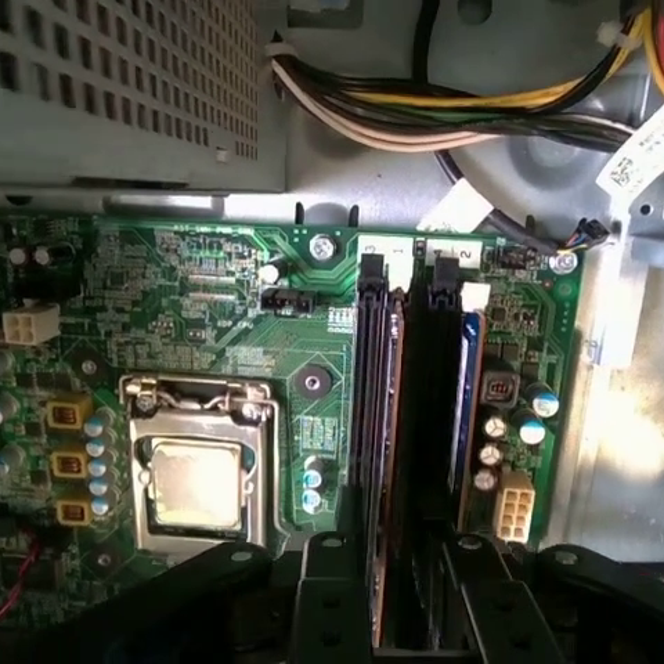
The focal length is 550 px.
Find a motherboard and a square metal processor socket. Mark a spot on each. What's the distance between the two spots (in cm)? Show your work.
Motherboard: pixel (139, 393), depth ~ 17.8 cm
Square metal processor socket: pixel (197, 473), depth ~ 18.4 cm
Offset in the image plane ~ 3.3 cm
Depth offset = 18.4 - 17.8 = 0.6 cm
Total distance = sqrt(offset in the image plane**2 + depth offset**2) = sqrt(3.3**2 + 0.6**2) = 3.4 cm
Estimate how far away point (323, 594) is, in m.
0.086
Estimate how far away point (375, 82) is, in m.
0.148
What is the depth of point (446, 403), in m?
0.153
